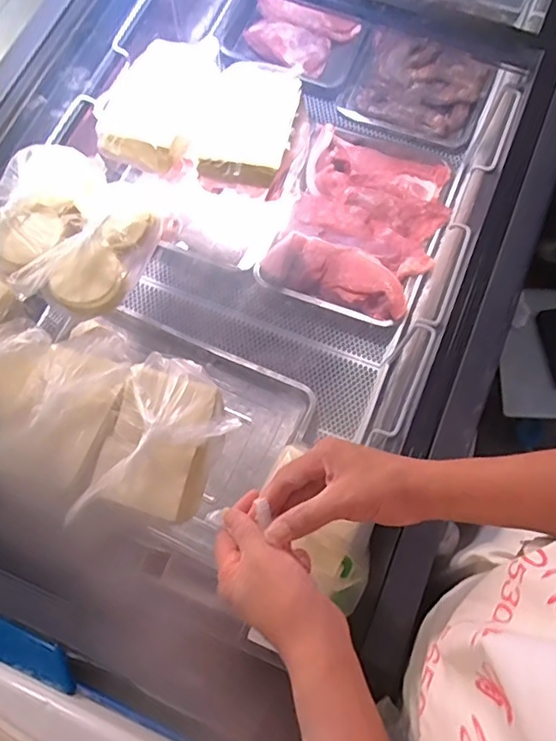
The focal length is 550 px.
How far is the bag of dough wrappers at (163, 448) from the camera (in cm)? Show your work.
Endpoints: (199, 366), (67, 521)
Physical span ≈ 21.8 cm
Apparent span = √((199 - 67)² + (521 - 366)²) = 204 px
Depth = focal length × physical span / apparent span = 550 × 21.8 / 204 = 58.8 cm
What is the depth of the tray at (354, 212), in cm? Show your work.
Endpoints: (381, 151), (329, 303)
Physical span ≈ 30.5 cm
Apparent span = √((381 - 329)² + (303 - 151)²) = 161 px
Depth = focal length × physical span / apparent span = 550 × 30.5 / 161 = 104.2 cm
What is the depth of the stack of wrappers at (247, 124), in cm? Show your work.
Endpoints: (262, 62), (231, 183)
Physical span ≈ 16.9 cm
Apparent span = √((262 - 231)² + (183 - 62)²) = 125 px
Depth = focal length × physical span / apparent span = 550 × 16.9 / 125 = 74.4 cm
